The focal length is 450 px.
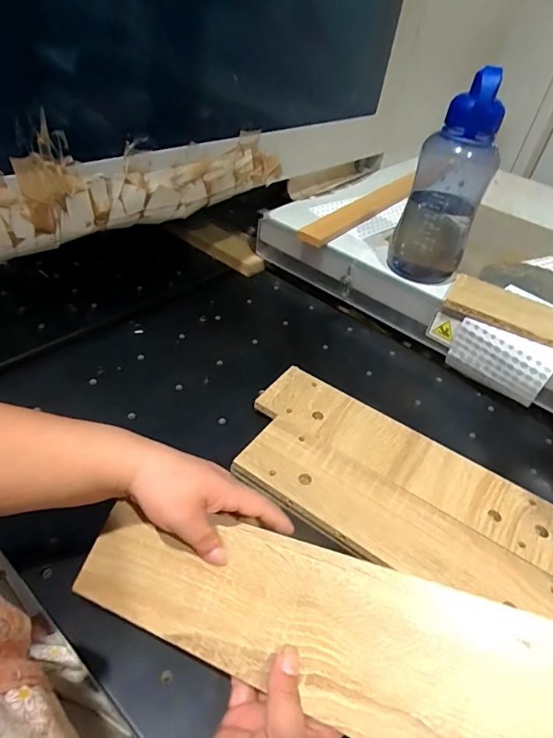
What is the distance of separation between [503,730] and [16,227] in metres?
0.584

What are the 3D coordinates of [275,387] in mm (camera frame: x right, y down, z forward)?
(-2, 24, 583)

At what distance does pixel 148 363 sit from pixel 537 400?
0.527 m

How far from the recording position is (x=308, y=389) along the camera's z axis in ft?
1.924

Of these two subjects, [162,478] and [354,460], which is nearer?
[162,478]

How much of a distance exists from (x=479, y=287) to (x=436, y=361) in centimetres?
12.4

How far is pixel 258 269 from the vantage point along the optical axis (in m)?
0.827

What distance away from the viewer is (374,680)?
0.954ft

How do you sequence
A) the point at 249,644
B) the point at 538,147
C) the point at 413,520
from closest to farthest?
the point at 249,644
the point at 413,520
the point at 538,147

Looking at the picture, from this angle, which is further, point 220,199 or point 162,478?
point 220,199

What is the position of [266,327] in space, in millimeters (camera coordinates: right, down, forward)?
(-16, -67, 717)

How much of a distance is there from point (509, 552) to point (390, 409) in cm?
22.3

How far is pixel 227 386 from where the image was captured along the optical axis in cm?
61.2

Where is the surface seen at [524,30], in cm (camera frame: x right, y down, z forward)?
(67.8, -92.4, 122.3)

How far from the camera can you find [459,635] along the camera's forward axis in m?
0.289

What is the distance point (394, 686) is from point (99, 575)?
24.5 cm

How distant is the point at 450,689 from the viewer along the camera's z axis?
10.94 inches

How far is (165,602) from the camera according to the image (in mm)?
355

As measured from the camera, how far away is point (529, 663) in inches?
10.78

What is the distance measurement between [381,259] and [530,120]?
1.244 m

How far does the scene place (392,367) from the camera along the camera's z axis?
67.2 cm

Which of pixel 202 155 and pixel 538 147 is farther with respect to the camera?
pixel 538 147

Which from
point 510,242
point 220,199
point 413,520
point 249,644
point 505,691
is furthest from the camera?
point 510,242
